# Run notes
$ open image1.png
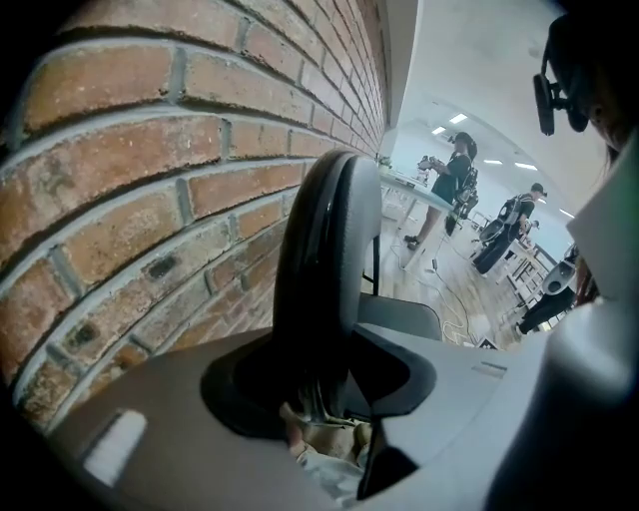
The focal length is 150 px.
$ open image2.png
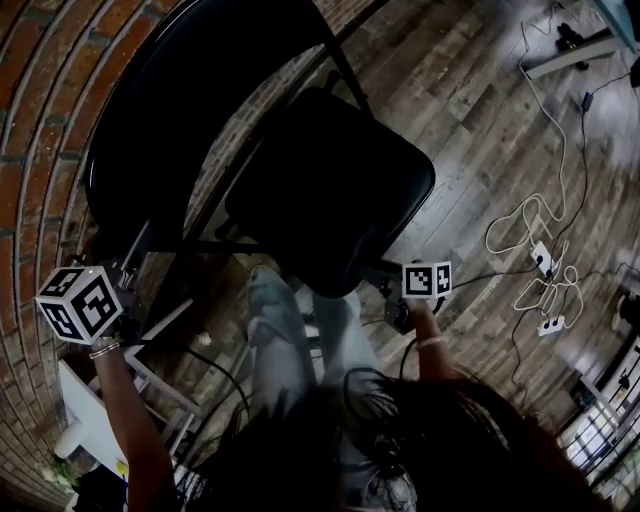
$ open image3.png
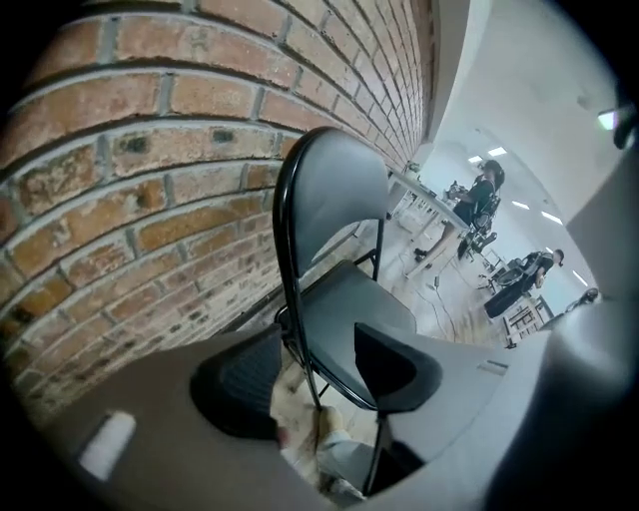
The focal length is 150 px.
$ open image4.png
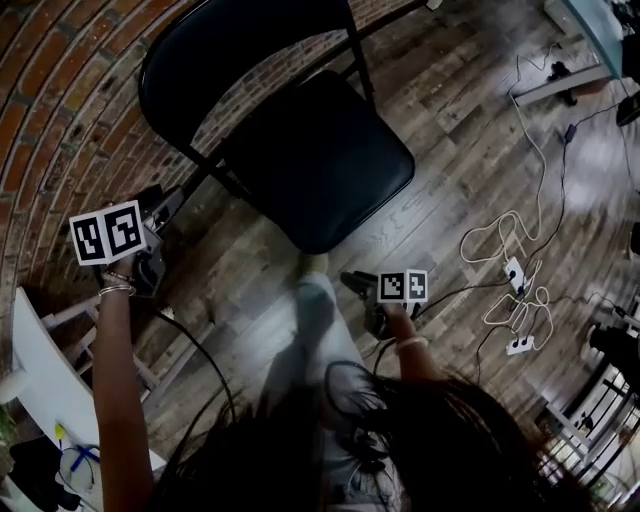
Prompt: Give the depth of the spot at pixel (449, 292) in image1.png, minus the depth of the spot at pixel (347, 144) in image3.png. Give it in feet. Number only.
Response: 3.9

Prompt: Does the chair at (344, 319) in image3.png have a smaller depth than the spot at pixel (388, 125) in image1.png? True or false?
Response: True.

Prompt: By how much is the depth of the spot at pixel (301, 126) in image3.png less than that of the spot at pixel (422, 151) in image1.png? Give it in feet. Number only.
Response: 8.4

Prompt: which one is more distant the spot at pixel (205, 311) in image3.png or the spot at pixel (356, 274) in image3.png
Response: spot at pixel (356, 274) in image3.png

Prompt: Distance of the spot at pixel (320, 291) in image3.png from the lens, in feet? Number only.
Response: 1.5

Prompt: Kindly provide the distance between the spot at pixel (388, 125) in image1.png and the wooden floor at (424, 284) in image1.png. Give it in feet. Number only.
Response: 7.2

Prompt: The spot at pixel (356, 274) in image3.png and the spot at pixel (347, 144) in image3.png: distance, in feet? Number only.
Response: 1.5

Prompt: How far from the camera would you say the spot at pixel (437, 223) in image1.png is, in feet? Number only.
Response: 3.7

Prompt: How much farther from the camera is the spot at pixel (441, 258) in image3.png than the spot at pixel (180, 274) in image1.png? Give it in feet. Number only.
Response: 7.2

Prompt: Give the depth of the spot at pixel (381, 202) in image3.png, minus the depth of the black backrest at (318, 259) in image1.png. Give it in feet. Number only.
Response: 1.1

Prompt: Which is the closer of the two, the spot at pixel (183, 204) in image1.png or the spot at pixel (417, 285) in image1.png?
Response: spot at pixel (183, 204) in image1.png

